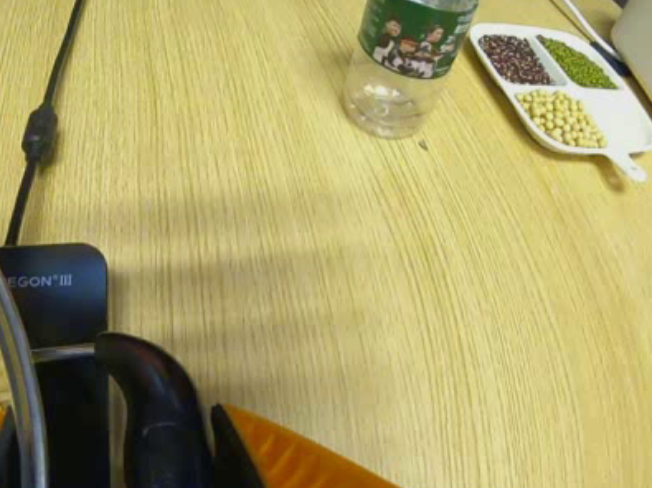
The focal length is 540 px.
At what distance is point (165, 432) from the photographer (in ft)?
0.420

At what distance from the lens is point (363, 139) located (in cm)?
35.2

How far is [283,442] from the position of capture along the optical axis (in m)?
0.131

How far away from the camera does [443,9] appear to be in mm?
261

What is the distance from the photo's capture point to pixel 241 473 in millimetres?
118
